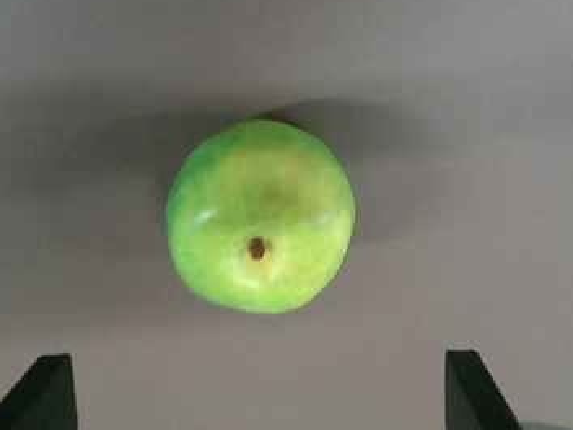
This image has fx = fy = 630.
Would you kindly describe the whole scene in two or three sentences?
A single green apple with a small brown spot sits on a plain grey surface, with soft shadows around it. The dark tips of two gripper fingers show at the bottom left and bottom right of the view.
Planning a pinch grasp on the apple located at (259, 215): how wide is it? (in centimetres) Tell me briefly.
The apple located at (259, 215): about 8.0 cm.
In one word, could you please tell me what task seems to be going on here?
Grasping
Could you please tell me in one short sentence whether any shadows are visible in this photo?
Yes, shadows are visible.
What is the distance between the camera and the apple located at (259, 215)? (in centimetres) Tell me briefly.
Depth: 25.6 cm.
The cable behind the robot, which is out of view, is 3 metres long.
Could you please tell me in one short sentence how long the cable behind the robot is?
The cable is 3 metres long.
